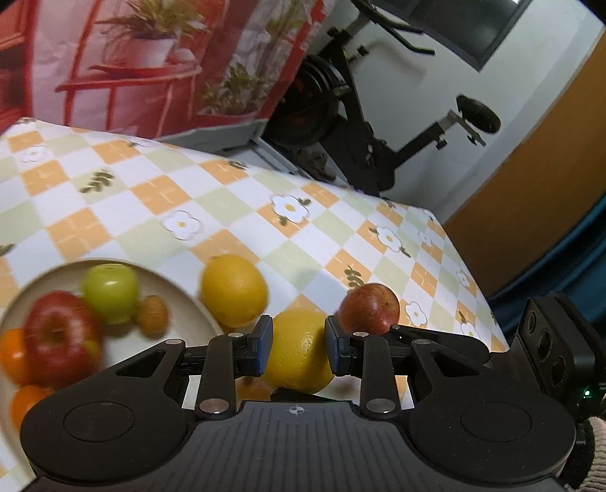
How far is the point at (x=427, y=199) beyond the point at (x=110, y=134) as seen from the camera? Round it. Write numbers in words.
Answer:
One hundred six centimetres.
distance from camera to the table @ (x=189, y=189)? Round it. Write numbers in words.
Answer:
Thirty-two centimetres.
Which one is closer up, the point at (x=317, y=17) or the point at (x=185, y=321)?
Answer:
The point at (x=185, y=321).
How far into the scene is the plate @ (x=182, y=299), counting from the camera? Round it. Write numbers in words.
Answer:
Twenty-one centimetres.
Which is farther out, the point at (x=451, y=229) or the point at (x=410, y=333)?
Answer:
The point at (x=451, y=229).
how far is it the plate @ (x=182, y=299) to the point at (x=185, y=321)
Round it. Write numbers in words.
Answer:
Two centimetres.
How far into the scene is the point at (x=369, y=427), counting from the camera? Round it. Write numbers in words.
Answer:
Five centimetres.
